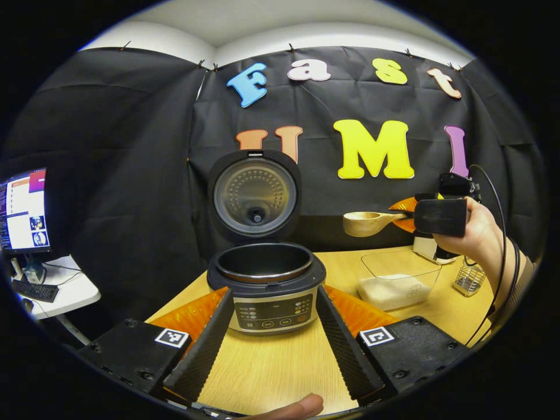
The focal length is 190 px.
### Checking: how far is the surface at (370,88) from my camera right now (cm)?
Its depth is about 59.5 cm.

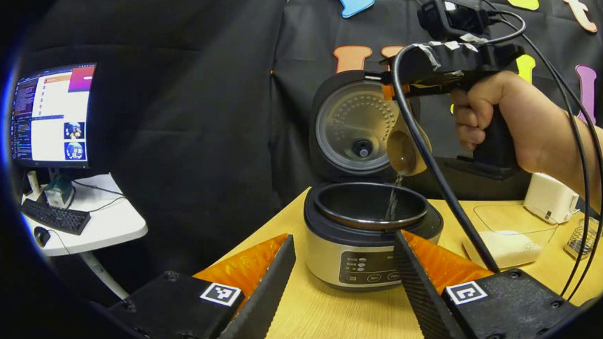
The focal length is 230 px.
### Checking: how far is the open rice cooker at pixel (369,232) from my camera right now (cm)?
Its depth is about 25.6 cm.

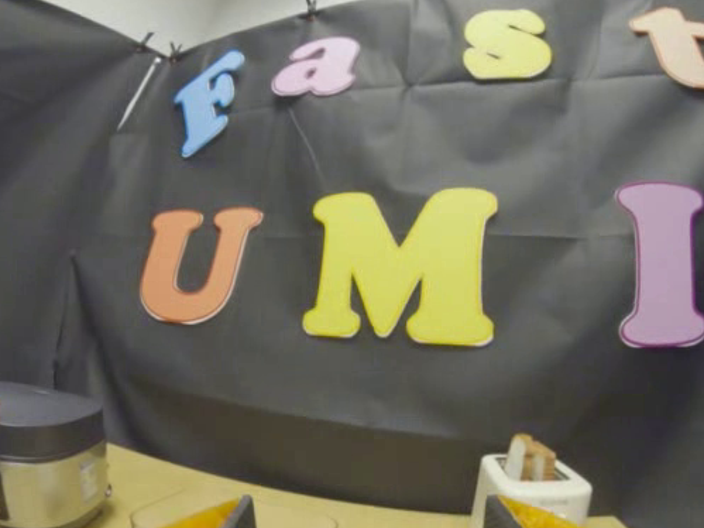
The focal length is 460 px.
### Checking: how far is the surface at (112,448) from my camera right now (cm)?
Its depth is about 89.5 cm.

